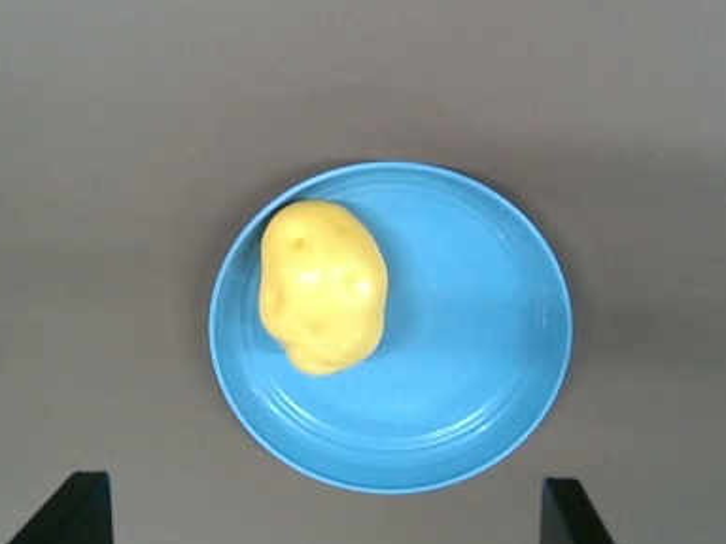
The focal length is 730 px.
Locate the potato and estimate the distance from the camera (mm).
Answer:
[322, 288], 367 mm

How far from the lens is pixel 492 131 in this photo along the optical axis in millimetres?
387

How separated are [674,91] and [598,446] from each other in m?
0.217

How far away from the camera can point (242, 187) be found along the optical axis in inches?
15.83

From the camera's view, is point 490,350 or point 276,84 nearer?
point 276,84

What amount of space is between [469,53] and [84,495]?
0.300 metres

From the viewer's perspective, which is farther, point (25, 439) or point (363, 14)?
point (25, 439)

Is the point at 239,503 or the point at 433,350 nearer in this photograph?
the point at 433,350

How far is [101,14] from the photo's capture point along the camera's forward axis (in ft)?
1.220

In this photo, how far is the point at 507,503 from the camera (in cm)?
46.8

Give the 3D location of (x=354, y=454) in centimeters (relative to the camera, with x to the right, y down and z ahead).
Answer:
(-0.5, 10.9, 44.7)

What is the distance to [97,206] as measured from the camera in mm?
408

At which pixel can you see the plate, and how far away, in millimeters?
(501, 339), 422 millimeters

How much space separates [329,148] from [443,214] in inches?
2.81

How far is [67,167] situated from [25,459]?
0.193 metres

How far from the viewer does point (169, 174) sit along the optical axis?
0.401m

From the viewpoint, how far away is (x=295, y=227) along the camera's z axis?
370 mm

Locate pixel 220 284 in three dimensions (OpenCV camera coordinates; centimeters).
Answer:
(-7.7, 0.6, 40.0)

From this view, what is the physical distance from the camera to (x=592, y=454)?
0.454 m
